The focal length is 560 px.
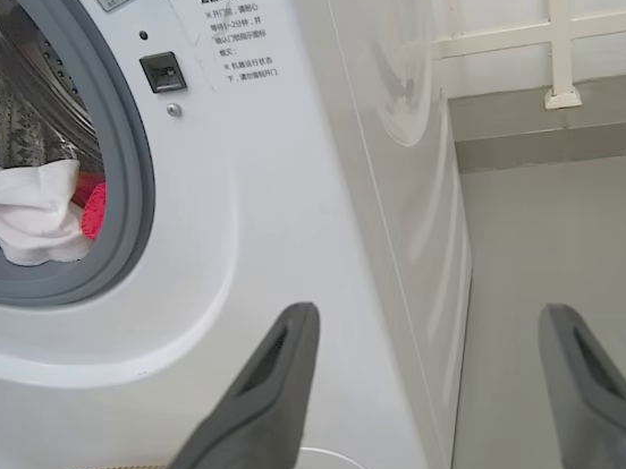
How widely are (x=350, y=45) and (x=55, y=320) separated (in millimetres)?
352

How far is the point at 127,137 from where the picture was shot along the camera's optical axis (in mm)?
389

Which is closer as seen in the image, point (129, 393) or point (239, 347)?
point (239, 347)

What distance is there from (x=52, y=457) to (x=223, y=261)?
0.374 meters

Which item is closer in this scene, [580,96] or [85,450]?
[85,450]

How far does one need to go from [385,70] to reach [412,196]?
0.112 meters

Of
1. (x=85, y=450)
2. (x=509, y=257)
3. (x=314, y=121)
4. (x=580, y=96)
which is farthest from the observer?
(x=580, y=96)

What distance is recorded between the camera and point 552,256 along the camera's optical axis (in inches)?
33.49

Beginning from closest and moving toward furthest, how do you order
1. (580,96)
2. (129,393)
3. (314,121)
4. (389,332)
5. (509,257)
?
1. (314,121)
2. (389,332)
3. (129,393)
4. (509,257)
5. (580,96)

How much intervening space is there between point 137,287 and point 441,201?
0.347m

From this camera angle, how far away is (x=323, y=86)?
323 mm

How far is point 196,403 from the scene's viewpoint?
50.6 cm

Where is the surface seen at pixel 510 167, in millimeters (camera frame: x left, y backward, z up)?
(-413, -1147, 144)

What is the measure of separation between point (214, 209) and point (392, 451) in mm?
259

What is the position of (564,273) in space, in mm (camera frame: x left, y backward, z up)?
(-380, -807, -59)

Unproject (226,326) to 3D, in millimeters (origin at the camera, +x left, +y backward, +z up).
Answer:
(66, -439, -71)

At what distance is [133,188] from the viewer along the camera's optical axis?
0.412 meters

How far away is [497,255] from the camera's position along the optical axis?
0.895 metres

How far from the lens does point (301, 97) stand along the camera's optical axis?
31.9 cm

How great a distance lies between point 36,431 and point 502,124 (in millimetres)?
987

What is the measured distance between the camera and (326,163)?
1.104 ft

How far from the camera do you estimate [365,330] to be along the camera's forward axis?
1.320ft

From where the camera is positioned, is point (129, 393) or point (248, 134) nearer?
point (248, 134)
